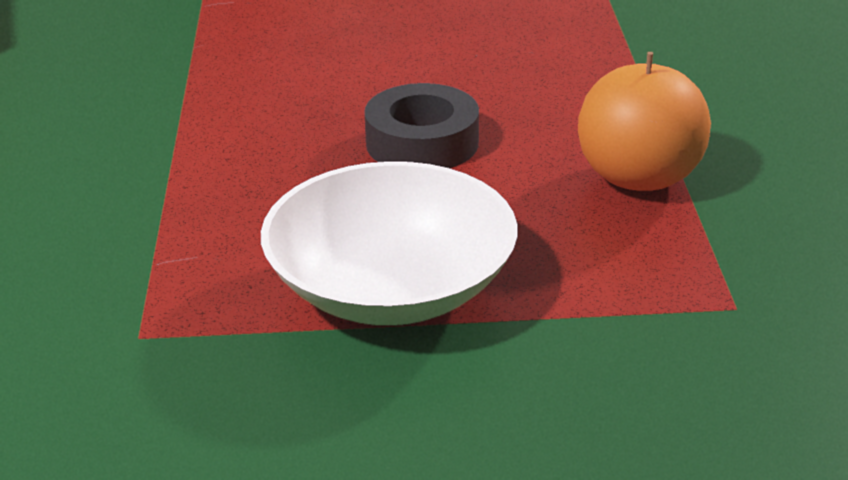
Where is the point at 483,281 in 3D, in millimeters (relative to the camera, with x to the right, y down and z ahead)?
(23, 16, 526)

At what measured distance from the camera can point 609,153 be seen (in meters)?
0.604

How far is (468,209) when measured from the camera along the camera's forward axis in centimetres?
58.4

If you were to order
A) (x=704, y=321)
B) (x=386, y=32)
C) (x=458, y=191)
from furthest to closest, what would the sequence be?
(x=386, y=32), (x=458, y=191), (x=704, y=321)

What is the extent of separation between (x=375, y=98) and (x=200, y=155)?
0.301 feet

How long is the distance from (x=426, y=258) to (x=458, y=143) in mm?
86

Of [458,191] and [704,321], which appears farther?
[458,191]

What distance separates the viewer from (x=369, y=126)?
2.135 ft

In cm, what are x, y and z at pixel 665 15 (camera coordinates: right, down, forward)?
(14.3, -13.3, 78.9)

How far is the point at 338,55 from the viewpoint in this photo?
0.752 m

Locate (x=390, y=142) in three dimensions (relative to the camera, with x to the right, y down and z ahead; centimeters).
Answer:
(-1.6, -4.7, 64.2)

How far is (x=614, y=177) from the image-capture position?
613 mm

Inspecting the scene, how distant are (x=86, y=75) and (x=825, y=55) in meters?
0.410

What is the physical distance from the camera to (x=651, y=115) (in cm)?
59.4

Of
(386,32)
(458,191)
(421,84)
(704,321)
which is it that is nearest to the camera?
(704,321)

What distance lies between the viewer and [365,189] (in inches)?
23.46

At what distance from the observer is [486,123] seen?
686 millimetres

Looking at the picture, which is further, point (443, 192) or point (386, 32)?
point (386, 32)

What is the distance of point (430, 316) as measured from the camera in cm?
52.8

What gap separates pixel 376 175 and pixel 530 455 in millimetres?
166

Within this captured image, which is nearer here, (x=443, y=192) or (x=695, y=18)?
(x=443, y=192)

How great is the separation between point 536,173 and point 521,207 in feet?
0.102

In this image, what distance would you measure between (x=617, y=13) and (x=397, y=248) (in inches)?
10.95
